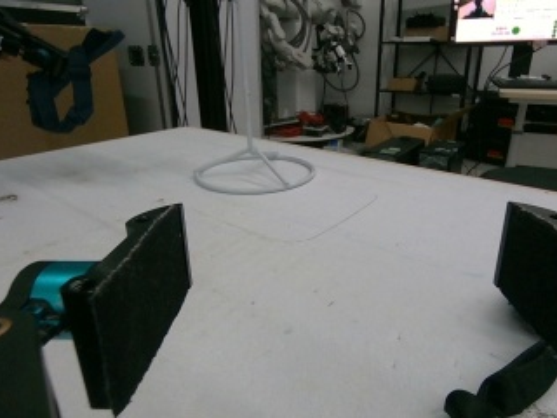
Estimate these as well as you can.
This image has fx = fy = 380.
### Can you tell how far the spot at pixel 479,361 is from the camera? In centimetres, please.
16.9 centimetres

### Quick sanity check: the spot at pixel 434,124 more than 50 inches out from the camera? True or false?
true

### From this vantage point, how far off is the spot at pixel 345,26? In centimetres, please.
309.2 centimetres

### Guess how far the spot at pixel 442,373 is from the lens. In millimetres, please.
164 millimetres

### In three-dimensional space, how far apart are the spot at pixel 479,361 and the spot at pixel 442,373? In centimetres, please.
2.0 centimetres

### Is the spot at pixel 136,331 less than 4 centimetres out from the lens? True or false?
false

